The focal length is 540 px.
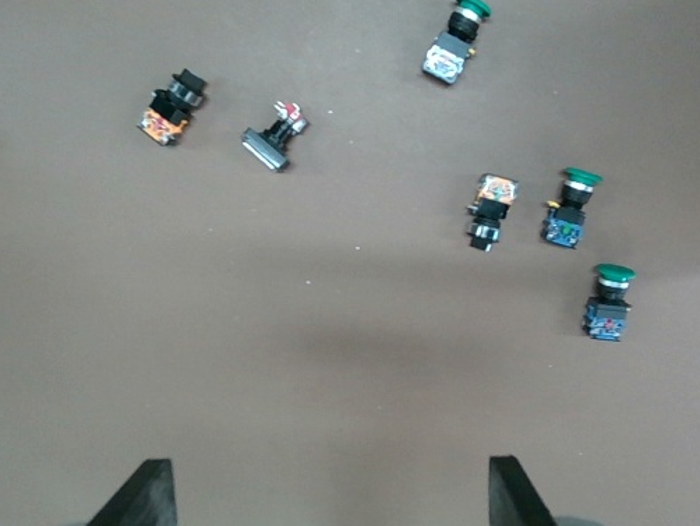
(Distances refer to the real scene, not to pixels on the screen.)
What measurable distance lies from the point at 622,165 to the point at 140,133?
20.21 inches

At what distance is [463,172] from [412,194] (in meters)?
0.059

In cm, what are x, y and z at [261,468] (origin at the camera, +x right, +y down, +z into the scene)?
(-10.9, 25.4, 65.9)

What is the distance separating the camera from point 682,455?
2.033 ft

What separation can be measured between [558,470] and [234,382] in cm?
40.3

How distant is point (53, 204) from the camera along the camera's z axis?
610mm

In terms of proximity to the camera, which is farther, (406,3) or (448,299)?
(448,299)

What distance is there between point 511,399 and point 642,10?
0.431 metres

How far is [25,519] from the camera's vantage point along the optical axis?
2.287 ft

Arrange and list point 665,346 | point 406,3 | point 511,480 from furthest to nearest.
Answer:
point 665,346 > point 406,3 > point 511,480

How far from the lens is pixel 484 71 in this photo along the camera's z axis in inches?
21.74

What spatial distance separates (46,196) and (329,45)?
35.4cm

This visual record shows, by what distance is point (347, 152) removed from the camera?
1.893ft

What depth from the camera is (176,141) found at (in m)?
0.586

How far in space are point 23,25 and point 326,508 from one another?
642mm

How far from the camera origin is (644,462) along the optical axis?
62.4 centimetres

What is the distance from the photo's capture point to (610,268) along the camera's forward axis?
56.6 cm

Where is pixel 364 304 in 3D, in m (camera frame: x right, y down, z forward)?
(0.017, 0.048, 0.609)

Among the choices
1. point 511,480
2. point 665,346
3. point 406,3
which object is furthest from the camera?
point 665,346

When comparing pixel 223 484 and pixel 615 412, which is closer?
pixel 615 412

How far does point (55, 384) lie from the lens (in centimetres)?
65.5

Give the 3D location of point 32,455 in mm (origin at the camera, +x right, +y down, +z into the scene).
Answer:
(-401, 243, 677)

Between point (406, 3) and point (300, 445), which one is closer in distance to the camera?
point (406, 3)
